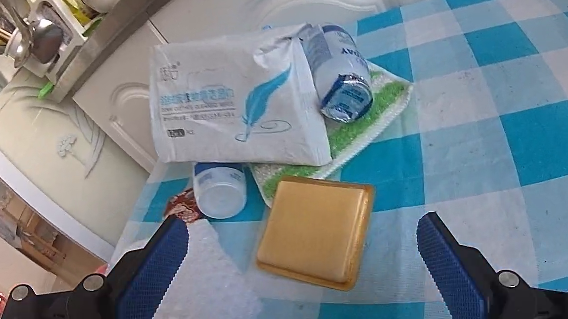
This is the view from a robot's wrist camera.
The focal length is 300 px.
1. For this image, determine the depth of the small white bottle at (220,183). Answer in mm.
The depth is 205mm.
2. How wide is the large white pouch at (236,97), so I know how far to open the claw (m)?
Roughly 0.086m.
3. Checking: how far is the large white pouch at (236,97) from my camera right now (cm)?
19.2cm or so.
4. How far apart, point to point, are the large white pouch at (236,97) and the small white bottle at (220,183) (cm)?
The distance is about 6.2cm.
